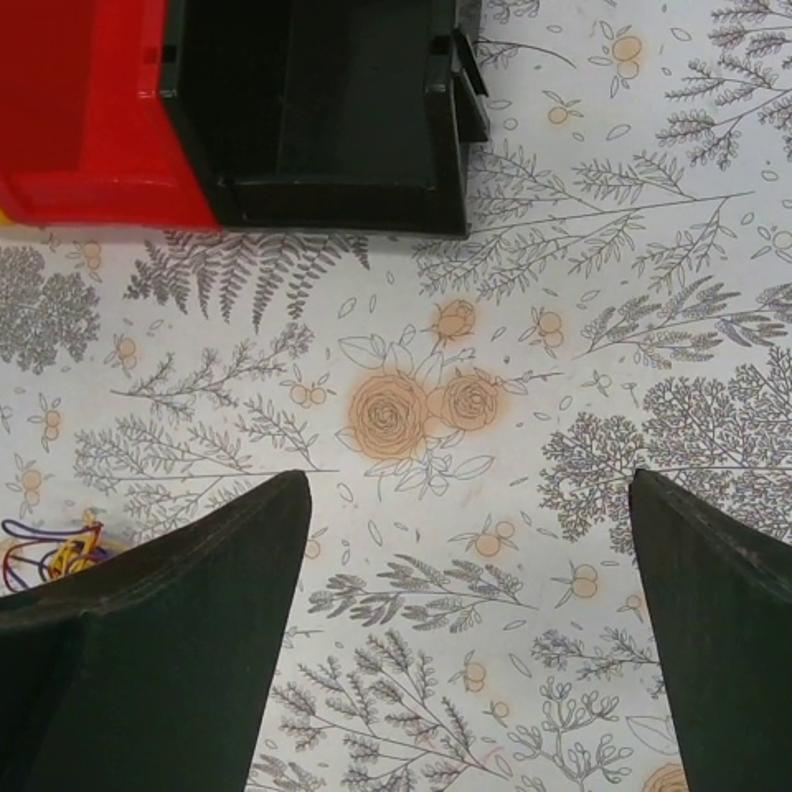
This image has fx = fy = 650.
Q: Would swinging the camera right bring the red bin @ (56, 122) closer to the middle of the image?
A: No
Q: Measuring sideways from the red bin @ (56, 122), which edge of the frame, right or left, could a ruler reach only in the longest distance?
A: Right
